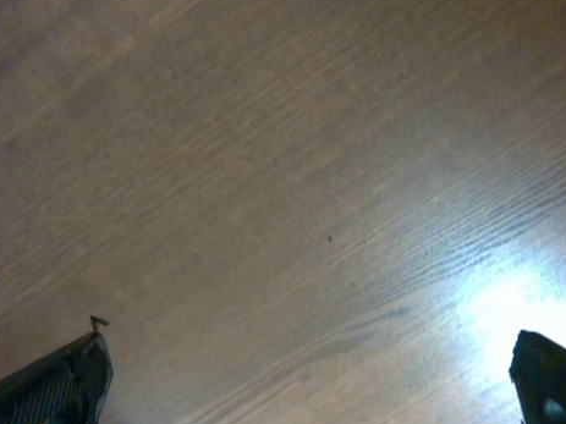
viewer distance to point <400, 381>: 31.5 cm.
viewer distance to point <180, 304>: 30.4 cm.
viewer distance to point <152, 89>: 27.9 cm.
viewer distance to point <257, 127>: 28.3 cm.
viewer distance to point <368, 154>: 28.6 cm.
